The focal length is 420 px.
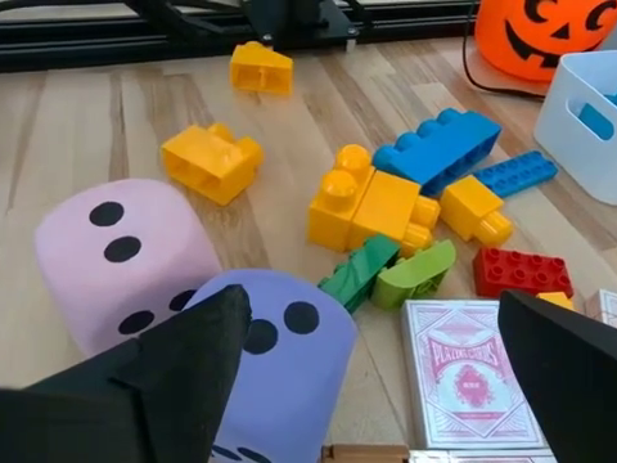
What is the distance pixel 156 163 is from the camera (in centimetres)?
37.3

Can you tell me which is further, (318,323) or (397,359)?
(397,359)

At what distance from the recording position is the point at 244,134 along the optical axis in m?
0.406

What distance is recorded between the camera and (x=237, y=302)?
98 millimetres

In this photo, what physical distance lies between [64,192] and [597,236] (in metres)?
0.445

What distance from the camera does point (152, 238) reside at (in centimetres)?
22.0

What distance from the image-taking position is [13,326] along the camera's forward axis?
0.885 ft

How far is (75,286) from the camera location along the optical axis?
201mm

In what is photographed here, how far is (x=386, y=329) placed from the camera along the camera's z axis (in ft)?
0.915

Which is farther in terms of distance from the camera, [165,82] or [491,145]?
[165,82]

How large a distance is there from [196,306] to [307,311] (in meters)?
0.107

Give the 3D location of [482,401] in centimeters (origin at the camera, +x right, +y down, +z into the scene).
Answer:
(10.0, 9.8, 23.2)

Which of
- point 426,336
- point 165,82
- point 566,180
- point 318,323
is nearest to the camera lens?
point 318,323

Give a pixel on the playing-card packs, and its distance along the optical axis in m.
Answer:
[474,371], 0.244 m

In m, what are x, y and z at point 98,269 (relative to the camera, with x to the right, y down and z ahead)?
(-0.100, 0.018, 0.207)

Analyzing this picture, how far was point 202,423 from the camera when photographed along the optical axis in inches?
3.23

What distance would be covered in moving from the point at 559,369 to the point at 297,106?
40.2 centimetres

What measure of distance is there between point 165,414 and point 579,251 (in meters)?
0.364
